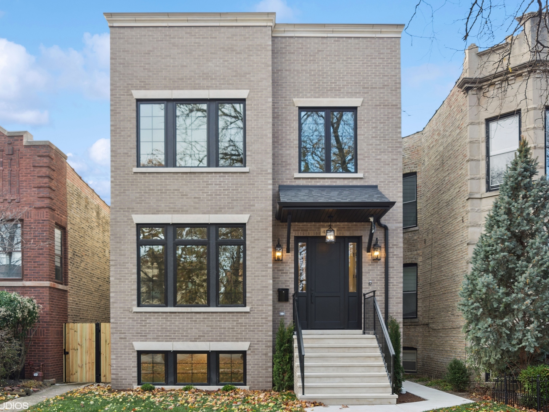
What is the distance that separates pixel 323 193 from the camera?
1142 cm

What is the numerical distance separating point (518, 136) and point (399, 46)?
3.47m

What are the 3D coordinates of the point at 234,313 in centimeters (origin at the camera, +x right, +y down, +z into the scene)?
(-90, 240, 1134)

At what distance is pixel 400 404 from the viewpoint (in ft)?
31.7

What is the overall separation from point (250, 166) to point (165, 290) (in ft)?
11.2

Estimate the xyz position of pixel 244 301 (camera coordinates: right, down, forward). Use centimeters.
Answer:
(-68, 215, 1142)

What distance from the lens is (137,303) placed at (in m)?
11.4

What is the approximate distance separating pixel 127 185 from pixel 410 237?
9364 mm

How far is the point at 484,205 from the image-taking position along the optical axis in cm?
1215

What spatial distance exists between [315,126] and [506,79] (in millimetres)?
7032

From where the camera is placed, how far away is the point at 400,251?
12132 millimetres

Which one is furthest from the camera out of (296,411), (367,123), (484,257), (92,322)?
(92,322)

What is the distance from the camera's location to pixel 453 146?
44.4 ft

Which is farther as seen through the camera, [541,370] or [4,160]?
[4,160]

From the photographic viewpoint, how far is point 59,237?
13984 mm

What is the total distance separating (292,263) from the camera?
1204 centimetres

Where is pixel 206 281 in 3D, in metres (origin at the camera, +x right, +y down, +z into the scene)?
(-1.55, 1.71, 11.51)

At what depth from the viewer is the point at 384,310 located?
1187 cm

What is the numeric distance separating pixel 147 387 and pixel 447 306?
25.9ft

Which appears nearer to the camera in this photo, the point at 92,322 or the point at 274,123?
the point at 274,123

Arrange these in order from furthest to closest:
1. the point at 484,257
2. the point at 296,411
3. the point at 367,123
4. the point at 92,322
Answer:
1. the point at 92,322
2. the point at 367,123
3. the point at 484,257
4. the point at 296,411

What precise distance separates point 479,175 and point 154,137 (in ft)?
25.4

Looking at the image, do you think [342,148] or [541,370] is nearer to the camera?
[541,370]
